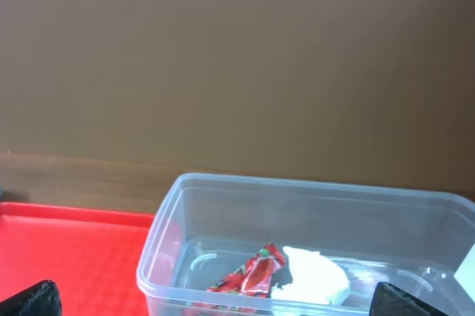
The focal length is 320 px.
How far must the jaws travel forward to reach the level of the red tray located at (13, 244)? about 24.8 cm
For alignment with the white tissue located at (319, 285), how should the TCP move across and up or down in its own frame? right by 9.7 cm / down by 14.8 cm
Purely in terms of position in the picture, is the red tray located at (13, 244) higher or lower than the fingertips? higher
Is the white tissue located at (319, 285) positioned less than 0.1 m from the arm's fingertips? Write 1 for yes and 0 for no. 0
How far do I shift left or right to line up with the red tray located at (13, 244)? left by 24.7 cm
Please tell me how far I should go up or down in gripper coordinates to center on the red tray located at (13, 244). down by 16.4 cm
